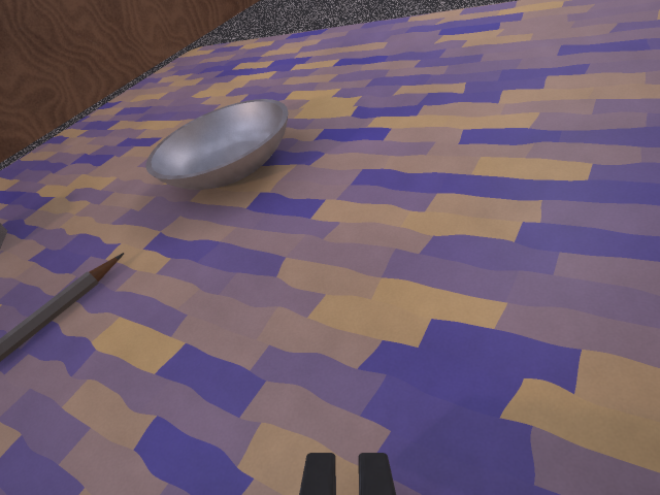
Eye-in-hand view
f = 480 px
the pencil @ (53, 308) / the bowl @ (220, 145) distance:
5.2 inches
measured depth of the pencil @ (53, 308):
8.1 inches
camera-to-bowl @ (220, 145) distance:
11.3 inches
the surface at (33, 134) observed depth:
25.5 inches
